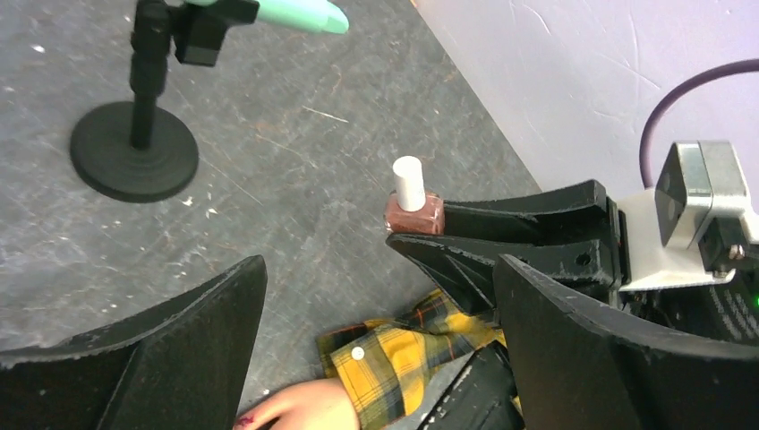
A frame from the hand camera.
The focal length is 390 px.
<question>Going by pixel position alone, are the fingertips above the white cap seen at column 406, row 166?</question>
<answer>no</answer>
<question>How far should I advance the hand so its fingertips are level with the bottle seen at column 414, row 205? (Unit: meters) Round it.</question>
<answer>0.07</answer>
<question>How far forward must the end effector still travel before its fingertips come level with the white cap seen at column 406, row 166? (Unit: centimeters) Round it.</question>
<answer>7</answer>
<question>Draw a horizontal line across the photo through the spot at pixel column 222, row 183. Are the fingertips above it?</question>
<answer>no</answer>
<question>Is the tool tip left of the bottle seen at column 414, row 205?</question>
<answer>yes</answer>
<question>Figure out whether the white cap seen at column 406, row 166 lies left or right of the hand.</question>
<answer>right</answer>
